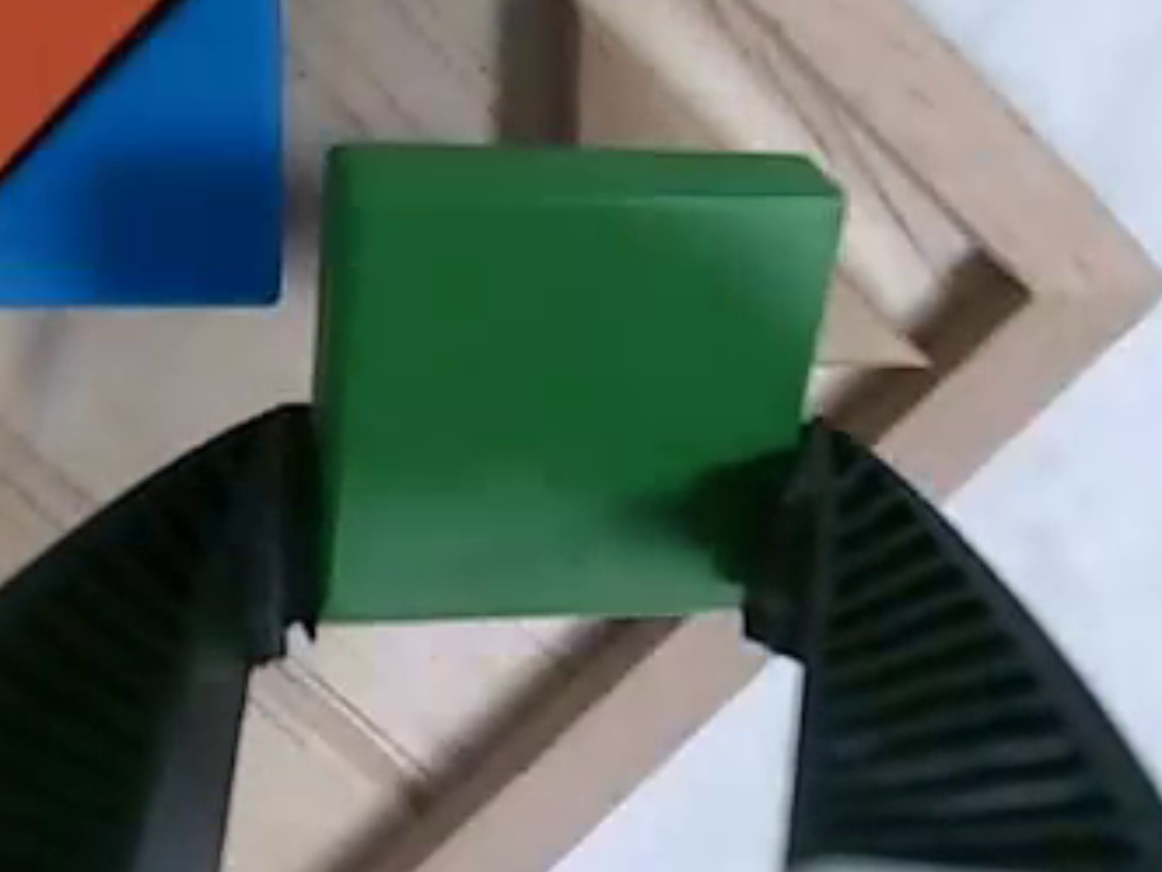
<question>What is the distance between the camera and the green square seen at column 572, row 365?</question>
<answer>11.8 cm</answer>
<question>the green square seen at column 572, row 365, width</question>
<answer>3.8 cm</answer>
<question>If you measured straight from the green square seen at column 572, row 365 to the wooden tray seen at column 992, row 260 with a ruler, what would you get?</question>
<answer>5.7 cm</answer>
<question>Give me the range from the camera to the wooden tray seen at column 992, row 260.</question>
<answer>15.4 cm</answer>
